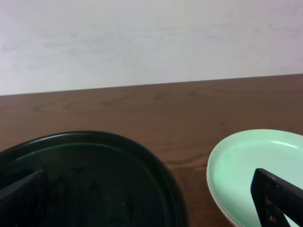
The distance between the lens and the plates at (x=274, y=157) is 31.3 cm.
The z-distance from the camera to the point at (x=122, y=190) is 28.5 cm.
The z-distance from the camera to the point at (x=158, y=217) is 25.0 cm.
